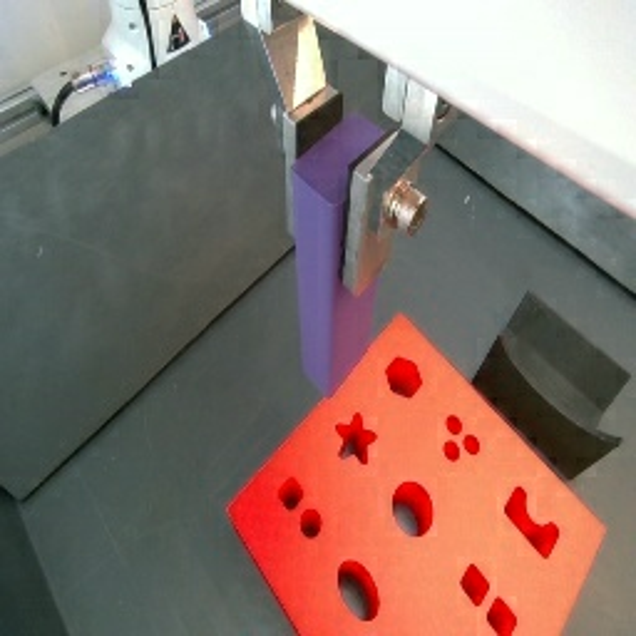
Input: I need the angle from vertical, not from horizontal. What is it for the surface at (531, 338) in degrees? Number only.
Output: 42
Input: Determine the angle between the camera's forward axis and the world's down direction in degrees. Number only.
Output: 35
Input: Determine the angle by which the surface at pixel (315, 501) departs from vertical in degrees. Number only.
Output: 90
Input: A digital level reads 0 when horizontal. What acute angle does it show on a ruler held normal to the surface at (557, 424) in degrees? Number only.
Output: 0
